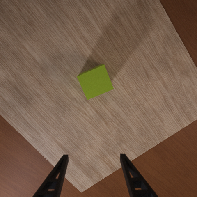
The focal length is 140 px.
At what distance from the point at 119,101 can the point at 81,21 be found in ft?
0.646

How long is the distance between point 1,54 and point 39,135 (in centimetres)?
21.0

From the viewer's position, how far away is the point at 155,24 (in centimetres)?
29.3

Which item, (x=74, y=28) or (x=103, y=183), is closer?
(x=74, y=28)

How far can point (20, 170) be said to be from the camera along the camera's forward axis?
0.372 meters

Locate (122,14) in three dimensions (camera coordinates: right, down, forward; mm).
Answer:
(48, -173, 284)

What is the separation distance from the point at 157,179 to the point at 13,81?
0.469 meters

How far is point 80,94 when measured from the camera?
1.061 feet

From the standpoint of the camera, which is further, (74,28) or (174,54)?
(174,54)

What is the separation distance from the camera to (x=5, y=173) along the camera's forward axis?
1.220 feet

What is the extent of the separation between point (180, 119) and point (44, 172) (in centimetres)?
39.4

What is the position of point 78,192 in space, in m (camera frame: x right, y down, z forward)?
(-0.060, 0.279, 0.402)

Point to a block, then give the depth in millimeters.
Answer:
(95, 81), 258 millimeters

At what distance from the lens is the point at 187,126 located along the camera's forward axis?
0.363m

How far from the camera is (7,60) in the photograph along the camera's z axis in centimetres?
29.3

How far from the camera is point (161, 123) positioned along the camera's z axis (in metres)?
0.356

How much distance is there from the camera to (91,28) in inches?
11.32
